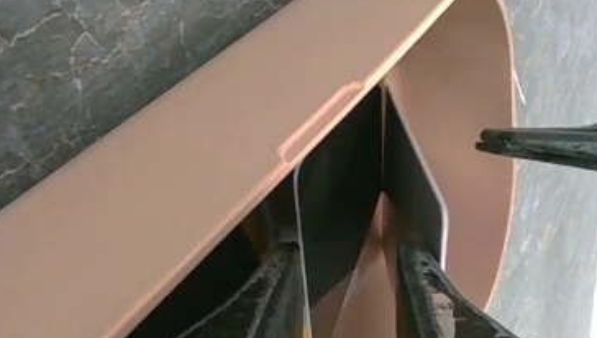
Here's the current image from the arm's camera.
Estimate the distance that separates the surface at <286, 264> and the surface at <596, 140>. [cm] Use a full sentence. The segment joining the surface at <286, 264> and the surface at <596, 140> has a length of 6.6 centimeters.
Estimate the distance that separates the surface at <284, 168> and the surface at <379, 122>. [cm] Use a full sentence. The segment joining the surface at <284, 168> and the surface at <379, 122> has a length of 9.0 centimeters.
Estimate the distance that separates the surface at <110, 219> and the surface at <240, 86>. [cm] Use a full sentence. The segment joining the surface at <110, 219> and the surface at <240, 86> has a length of 3.8 centimeters.
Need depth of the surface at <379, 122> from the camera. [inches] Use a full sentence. The camera is separated from the surface at <379, 122> by 7.5 inches.
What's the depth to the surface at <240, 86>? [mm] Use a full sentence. From the lens, the surface at <240, 86> is about 128 millimeters away.
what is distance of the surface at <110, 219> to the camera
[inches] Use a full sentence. The surface at <110, 219> lies at roughly 4.0 inches from the camera.
